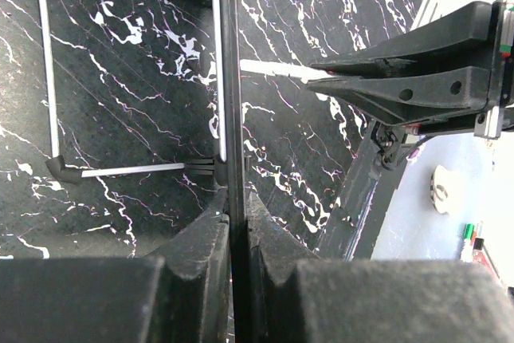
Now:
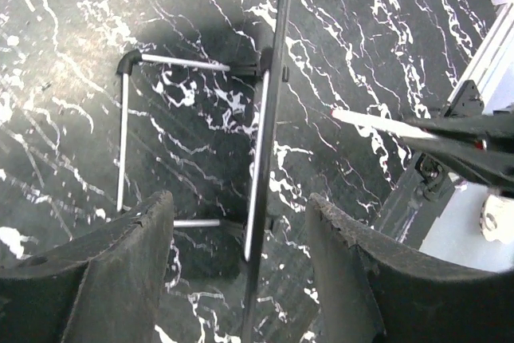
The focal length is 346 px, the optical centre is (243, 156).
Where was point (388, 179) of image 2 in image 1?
[348, 147]
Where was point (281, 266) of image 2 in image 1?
hidden
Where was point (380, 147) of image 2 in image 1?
[338, 112]
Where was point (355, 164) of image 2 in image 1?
[317, 129]
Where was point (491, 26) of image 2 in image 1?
[418, 9]
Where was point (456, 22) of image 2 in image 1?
[390, 0]
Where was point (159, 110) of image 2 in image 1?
[100, 45]
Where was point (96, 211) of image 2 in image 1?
[19, 166]
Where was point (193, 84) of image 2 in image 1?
[139, 20]
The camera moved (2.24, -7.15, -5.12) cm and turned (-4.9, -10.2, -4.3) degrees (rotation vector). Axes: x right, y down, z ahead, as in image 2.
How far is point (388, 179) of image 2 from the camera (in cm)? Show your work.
Match in image 1: (348, 147)
Lens distortion: small
Without the rotation = (348, 147) rotated by (4.9, 10.2, 4.3) degrees = (422, 126)
Shift in y = 126 − 179 = -53 px
Pixels from centre = 126 − 156 = -30 px
Depth = (focal length × move down − pixels from centre × move ahead) / shift = (346 × (-7.15) − (-30) × (-5.12)) / (-53) = (-2473.9 − 153.6) / (-53) = -2627.5 / (-53) = 49.6 cm
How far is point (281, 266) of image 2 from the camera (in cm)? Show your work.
Match in image 1: hidden, so can't triangulate
Depth by eye ≈ 41.1 cm
